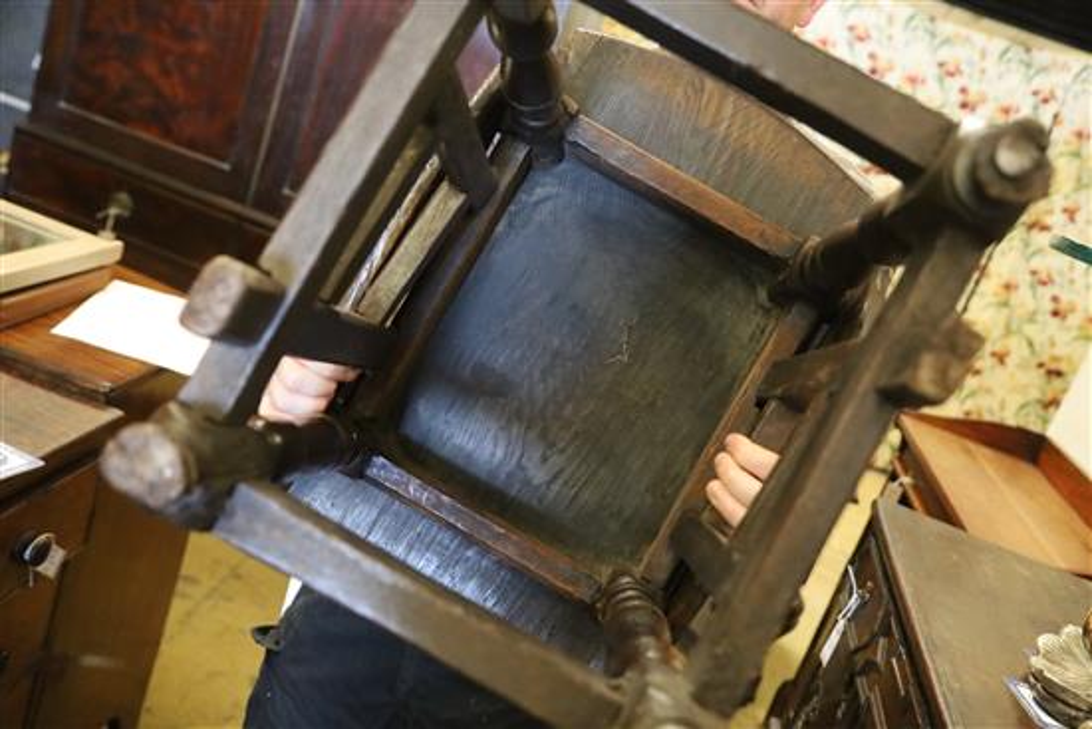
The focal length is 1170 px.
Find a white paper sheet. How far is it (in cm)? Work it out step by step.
Position in the image: (136, 326)
Endpoints: (72, 312), (207, 346)
Span in the image = √((207 − 72)² + (346 − 312)²) = 139 px
True span ≈ 19.0 cm
Depth = focal length × true span ÷ span in the image = 1170 × 19.0 ÷ 139 = 159.9 cm
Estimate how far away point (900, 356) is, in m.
0.766
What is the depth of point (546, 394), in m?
1.155
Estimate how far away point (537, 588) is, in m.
1.105
